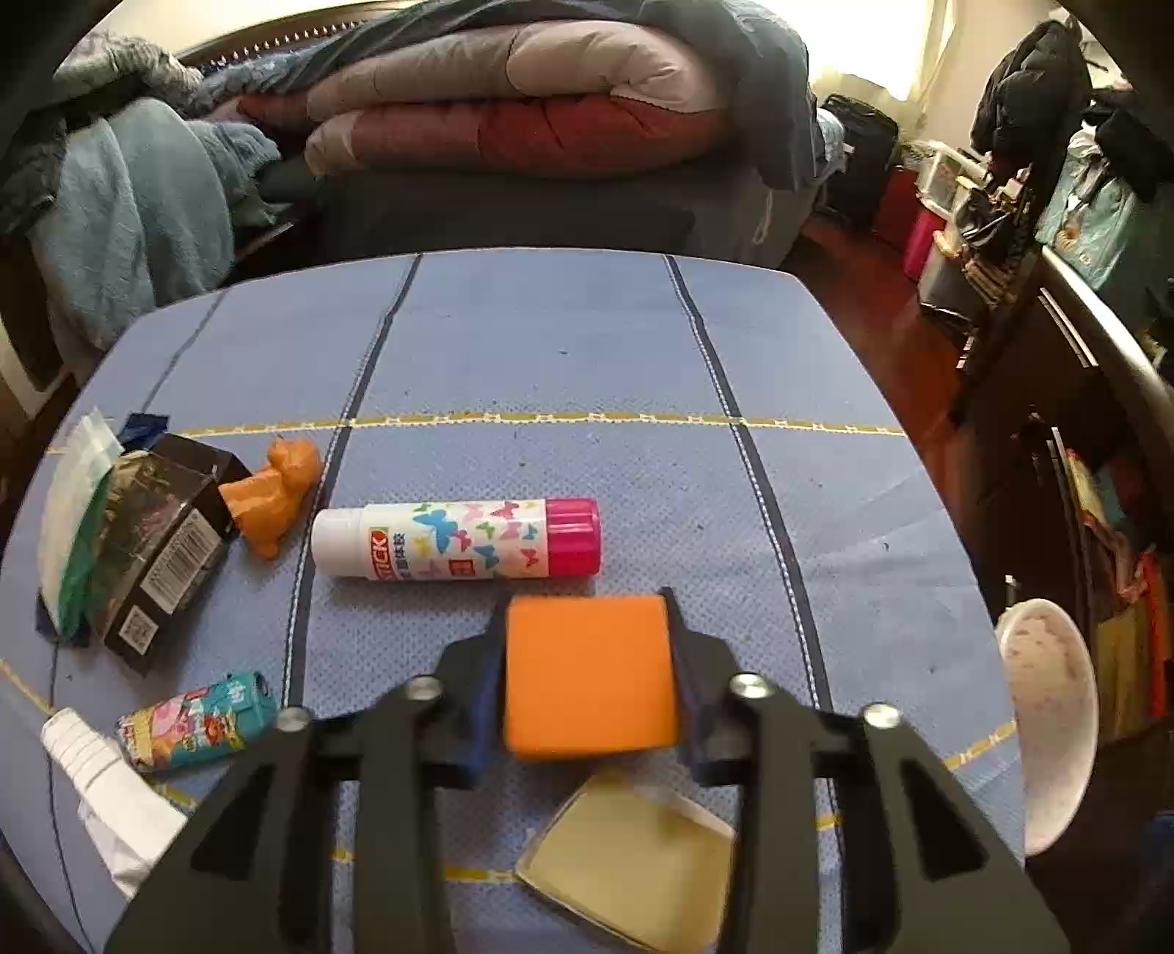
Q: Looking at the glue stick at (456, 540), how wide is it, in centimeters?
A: 2.2 centimeters
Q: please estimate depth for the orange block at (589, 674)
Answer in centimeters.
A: 8.9 centimeters
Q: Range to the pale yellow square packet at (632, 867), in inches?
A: 2.9 inches
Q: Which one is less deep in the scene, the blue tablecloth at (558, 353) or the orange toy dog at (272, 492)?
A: the orange toy dog
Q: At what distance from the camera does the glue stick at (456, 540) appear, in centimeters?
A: 11.8 centimeters
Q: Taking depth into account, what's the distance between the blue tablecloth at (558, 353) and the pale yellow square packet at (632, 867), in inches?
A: 7.6 inches
